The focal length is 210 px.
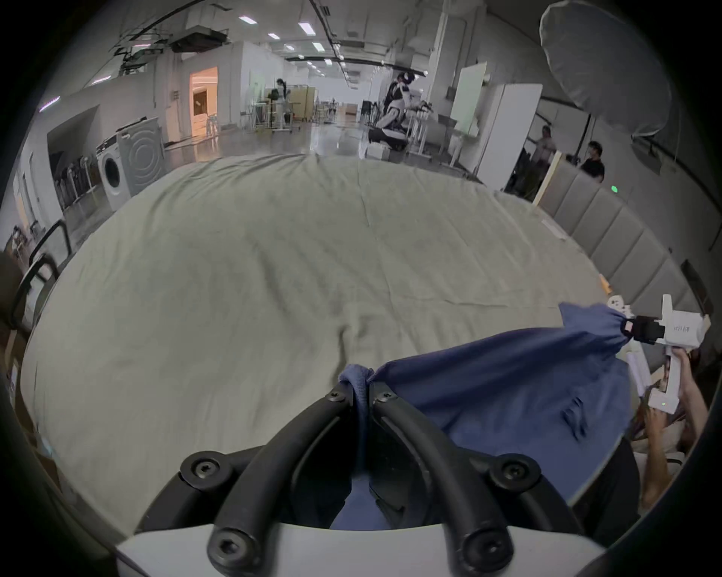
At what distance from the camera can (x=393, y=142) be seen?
3126mm

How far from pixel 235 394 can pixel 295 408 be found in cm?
6.4

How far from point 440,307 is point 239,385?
0.900ft

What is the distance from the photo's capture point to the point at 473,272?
36.8 cm

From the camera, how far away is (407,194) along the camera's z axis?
0.57 metres

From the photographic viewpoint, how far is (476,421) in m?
0.17

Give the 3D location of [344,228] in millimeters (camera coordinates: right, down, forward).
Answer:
(-31, -115, 391)

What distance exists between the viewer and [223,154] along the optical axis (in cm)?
257.3

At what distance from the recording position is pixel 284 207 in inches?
16.56

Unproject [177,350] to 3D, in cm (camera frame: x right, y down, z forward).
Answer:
(-22.0, 7.3, 18.7)

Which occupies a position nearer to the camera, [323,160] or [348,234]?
[348,234]

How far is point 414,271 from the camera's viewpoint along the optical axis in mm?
339

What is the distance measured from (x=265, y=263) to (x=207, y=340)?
0.14 meters

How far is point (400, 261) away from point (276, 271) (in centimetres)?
19.7

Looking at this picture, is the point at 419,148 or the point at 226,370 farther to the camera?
the point at 419,148

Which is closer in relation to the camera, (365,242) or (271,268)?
(271,268)

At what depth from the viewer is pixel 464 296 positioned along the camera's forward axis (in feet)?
1.05

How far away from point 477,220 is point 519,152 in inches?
98.46

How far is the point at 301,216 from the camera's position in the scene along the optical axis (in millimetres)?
402

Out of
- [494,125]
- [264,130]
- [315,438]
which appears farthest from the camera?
[264,130]

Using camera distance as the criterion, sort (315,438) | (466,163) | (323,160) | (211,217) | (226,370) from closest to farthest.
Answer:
(315,438)
(226,370)
(211,217)
(323,160)
(466,163)

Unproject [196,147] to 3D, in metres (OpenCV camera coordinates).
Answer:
(-3.636, -3.133, 3.085)
